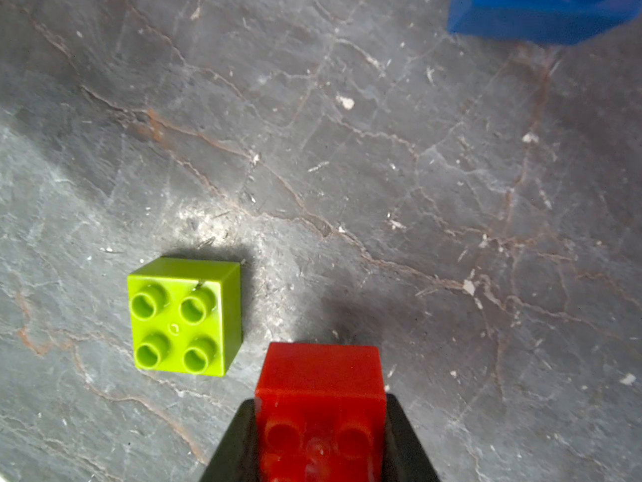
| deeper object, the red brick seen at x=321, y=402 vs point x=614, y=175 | point x=614, y=175 |
